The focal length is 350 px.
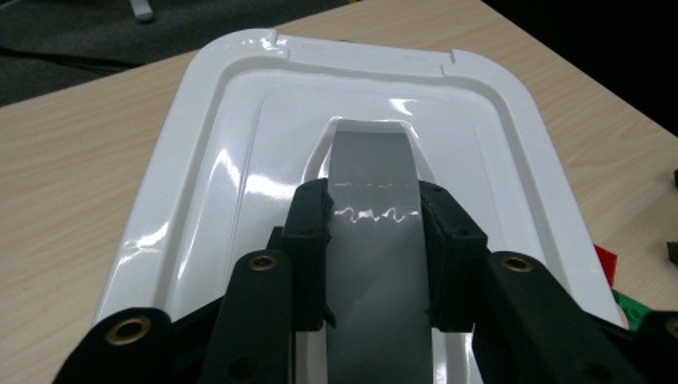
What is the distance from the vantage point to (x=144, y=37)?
54.67 inches

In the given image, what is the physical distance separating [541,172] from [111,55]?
1592 millimetres

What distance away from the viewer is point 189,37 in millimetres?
1408

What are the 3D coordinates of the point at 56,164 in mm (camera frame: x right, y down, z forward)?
(-253, -25, 308)

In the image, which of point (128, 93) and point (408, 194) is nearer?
point (408, 194)

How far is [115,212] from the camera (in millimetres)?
287

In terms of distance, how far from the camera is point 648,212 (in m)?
0.326

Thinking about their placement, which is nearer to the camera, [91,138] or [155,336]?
[155,336]

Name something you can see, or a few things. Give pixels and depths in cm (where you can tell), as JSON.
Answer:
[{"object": "grey handle", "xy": [373, 172], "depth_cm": 11.3}, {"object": "white lid", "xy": [208, 184]}]

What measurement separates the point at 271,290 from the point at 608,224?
36.0 centimetres

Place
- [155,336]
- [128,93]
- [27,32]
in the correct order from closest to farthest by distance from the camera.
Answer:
[155,336] < [128,93] < [27,32]

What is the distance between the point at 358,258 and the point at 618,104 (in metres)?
0.466

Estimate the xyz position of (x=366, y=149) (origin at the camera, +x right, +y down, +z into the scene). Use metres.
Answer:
(0.010, -0.016, 0.128)

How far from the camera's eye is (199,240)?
14.1cm

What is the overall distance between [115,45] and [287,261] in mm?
1649

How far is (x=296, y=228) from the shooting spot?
0.083 m

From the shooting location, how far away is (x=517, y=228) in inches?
6.27

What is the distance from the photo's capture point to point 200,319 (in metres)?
0.070
